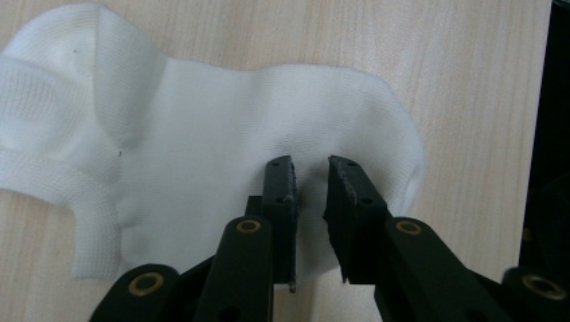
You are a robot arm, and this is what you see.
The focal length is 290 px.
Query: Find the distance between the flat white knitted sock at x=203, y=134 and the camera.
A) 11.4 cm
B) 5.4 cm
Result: A)
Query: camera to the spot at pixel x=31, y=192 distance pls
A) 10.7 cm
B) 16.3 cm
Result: A)
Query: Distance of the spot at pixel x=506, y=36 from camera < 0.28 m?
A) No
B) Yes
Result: B)
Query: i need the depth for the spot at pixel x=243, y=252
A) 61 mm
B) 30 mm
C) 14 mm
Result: A)
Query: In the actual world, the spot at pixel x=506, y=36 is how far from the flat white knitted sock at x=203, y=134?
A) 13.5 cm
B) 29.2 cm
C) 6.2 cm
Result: A)
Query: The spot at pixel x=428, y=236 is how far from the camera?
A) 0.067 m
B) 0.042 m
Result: A)
